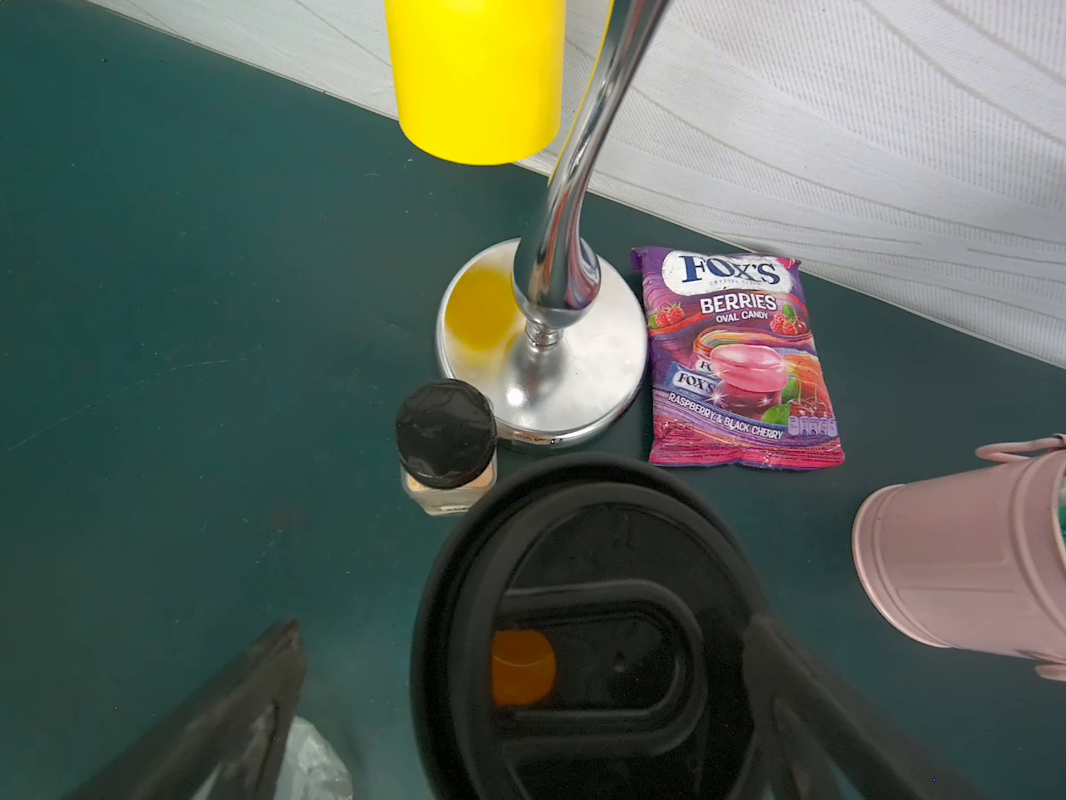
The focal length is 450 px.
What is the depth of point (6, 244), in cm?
31.3
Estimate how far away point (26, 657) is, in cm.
23.6
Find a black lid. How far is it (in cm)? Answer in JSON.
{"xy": [445, 423], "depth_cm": 19.1}
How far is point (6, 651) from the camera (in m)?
0.236
